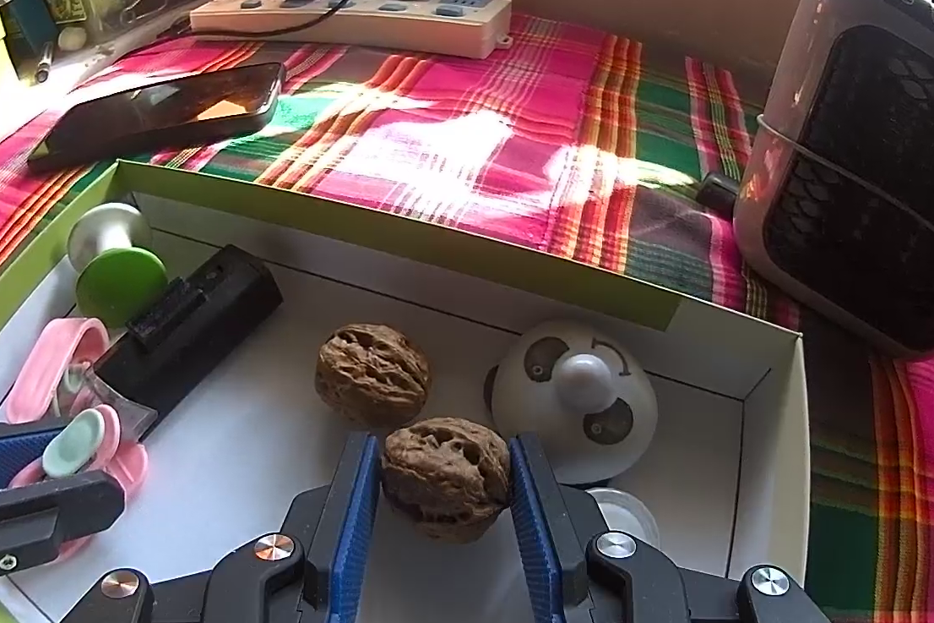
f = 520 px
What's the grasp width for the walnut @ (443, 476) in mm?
Approx. 27mm.

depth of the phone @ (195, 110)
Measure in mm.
Approx. 242mm.

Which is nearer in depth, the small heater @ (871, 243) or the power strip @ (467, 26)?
The small heater.

